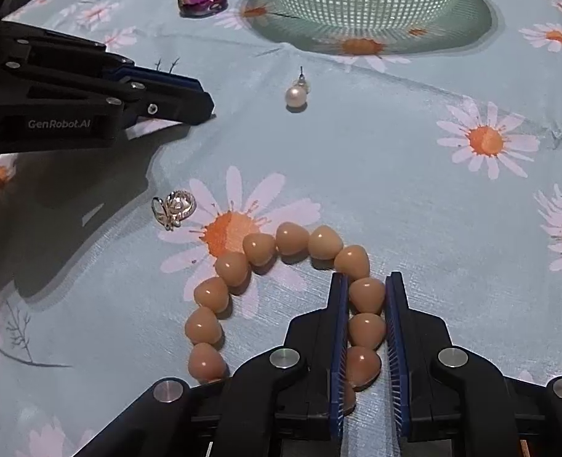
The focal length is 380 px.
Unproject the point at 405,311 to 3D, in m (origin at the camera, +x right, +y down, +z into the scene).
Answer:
(0.031, 0.022, 0.092)

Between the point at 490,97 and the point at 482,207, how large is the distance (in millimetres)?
81

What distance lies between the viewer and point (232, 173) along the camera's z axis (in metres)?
0.166

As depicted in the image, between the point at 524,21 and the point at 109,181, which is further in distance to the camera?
the point at 524,21

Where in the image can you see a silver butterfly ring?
[173, 209]

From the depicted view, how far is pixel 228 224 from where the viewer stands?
15.0 cm

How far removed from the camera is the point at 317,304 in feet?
0.408

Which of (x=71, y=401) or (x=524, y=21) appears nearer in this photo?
(x=71, y=401)

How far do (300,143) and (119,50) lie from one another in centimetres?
19.5

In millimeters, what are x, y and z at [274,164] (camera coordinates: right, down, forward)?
(-3, -28, 168)

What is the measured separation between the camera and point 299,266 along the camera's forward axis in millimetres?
134

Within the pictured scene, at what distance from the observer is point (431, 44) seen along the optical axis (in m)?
0.212

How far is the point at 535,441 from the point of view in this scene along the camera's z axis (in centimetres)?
5.5

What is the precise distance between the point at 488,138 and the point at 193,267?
0.483ft

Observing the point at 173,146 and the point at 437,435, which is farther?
the point at 173,146

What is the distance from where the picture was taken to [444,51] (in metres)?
0.205

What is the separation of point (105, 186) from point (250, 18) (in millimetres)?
175

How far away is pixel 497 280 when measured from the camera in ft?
0.390
